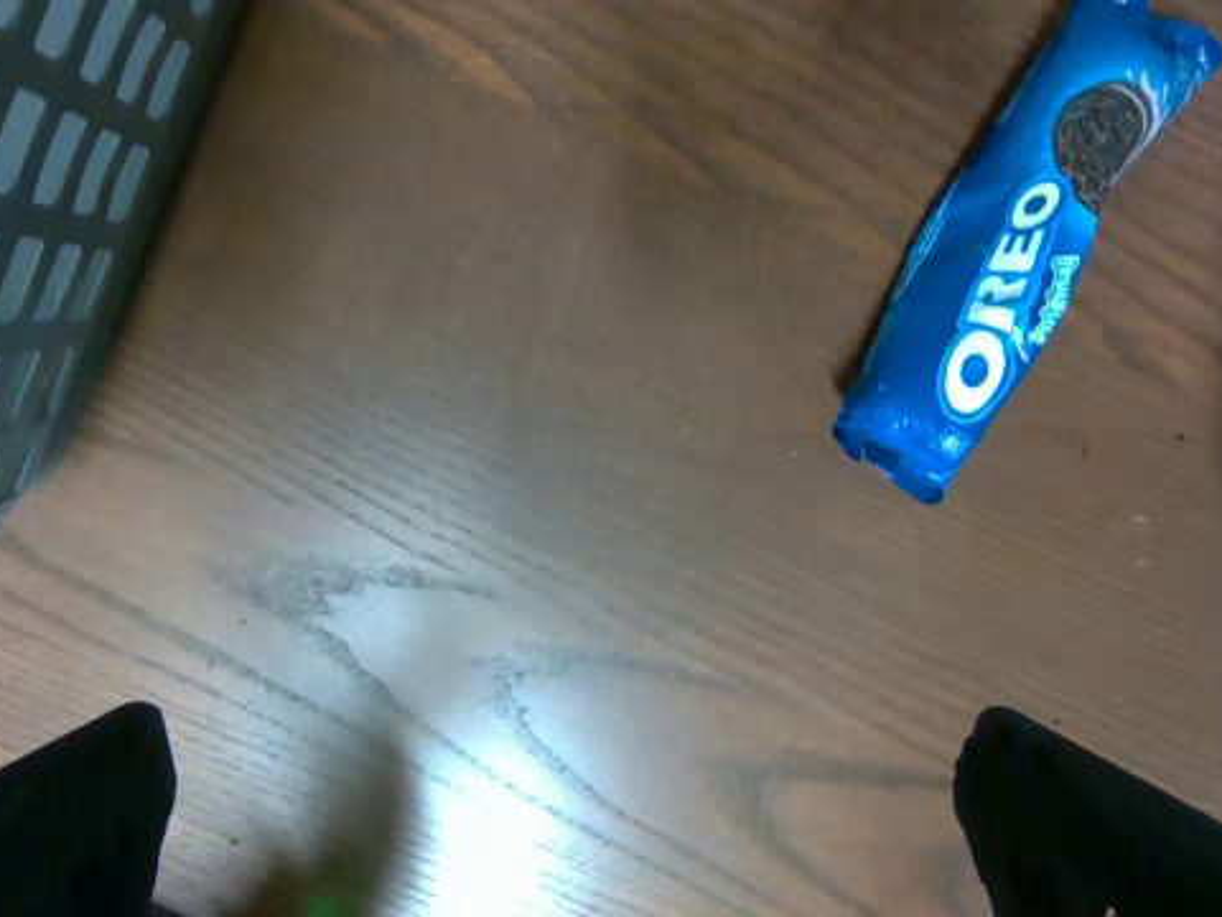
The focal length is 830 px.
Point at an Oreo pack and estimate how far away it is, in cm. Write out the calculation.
Location: (996, 258)
Opposite edges: (947, 193), (1079, 275)
Apparent size = √((1079 − 947)² + (275 − 193)²) = 155 px
Actual size ≈ 5.5 cm
Distance = focal length × actual size ÷ apparent size = 830 × 5.5 ÷ 155 = 29.5 cm
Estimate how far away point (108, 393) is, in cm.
33.1
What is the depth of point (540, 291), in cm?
32.5
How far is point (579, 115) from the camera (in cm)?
31.6
